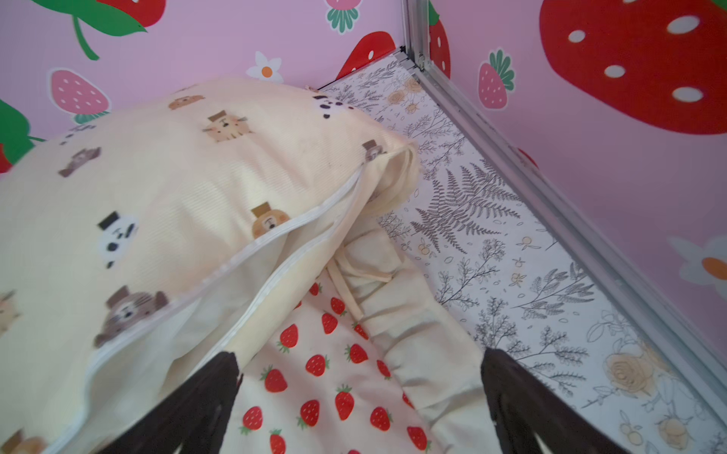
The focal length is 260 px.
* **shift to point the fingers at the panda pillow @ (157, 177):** left: 13.8 cm, then up: 3.8 cm
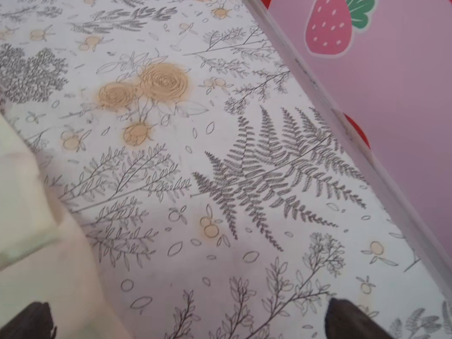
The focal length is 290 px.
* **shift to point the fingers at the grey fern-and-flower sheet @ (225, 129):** right: 2.8 cm, then up: 0.8 cm
